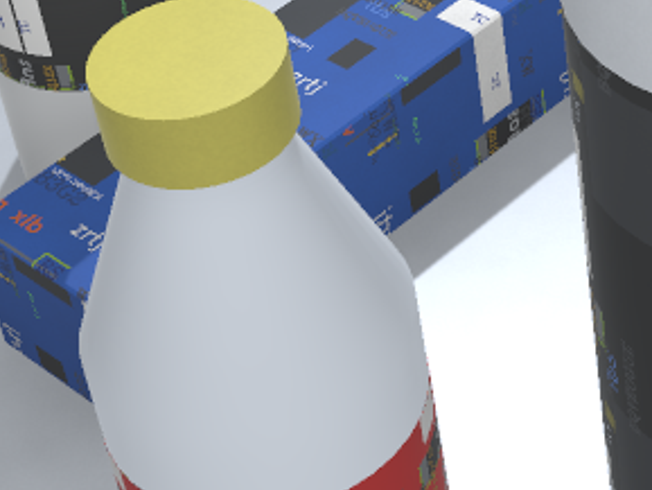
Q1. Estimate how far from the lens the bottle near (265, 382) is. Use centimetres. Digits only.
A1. 34.0

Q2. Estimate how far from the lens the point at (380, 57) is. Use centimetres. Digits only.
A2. 54.4

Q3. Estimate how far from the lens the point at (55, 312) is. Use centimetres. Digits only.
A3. 51.1

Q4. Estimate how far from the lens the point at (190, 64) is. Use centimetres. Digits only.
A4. 32.7

